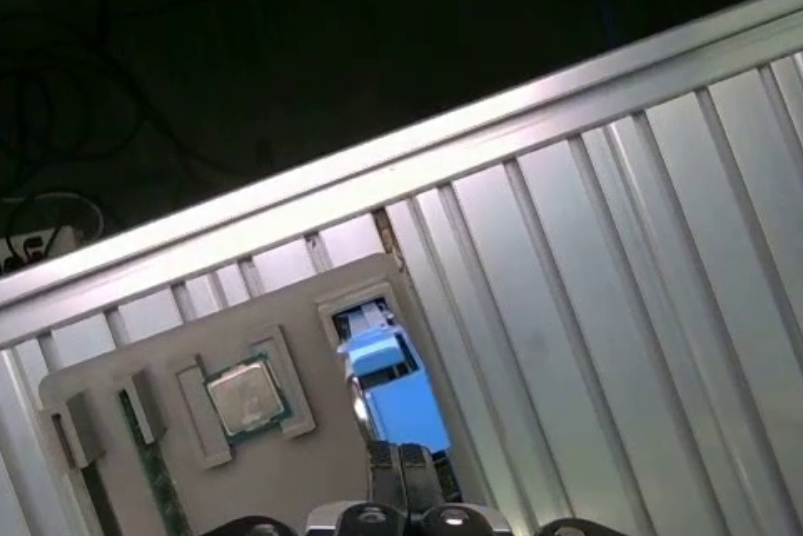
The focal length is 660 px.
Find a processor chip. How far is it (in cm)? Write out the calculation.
Pixel: (246, 396)
Endpoints: (233, 366), (260, 428)
Size in pixels = sqrt((260 - 233)^2 + (428 - 366)^2) = 68 px
True size: about 3.6 cm
Depth = focal length * true size / size in pixels = 660 * 3.6 / 68 = 34.9 cm
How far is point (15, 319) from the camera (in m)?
0.37
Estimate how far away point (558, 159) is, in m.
0.38
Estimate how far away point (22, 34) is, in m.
1.21
